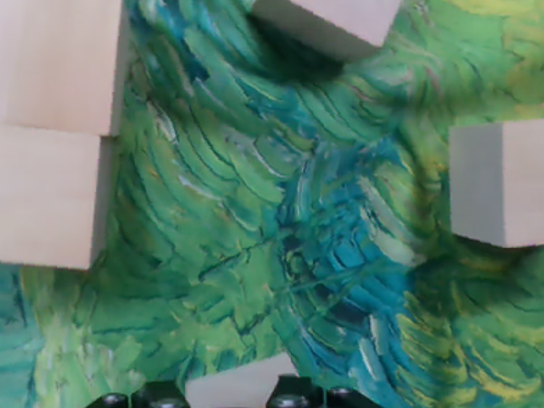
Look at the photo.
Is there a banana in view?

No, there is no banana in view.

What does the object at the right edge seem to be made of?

It seems to be made of pale wood.

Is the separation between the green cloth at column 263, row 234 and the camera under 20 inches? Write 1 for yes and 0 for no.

1

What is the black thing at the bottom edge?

The gripper's fingers

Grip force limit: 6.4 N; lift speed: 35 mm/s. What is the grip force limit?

The grip force limit is 6.4 N.

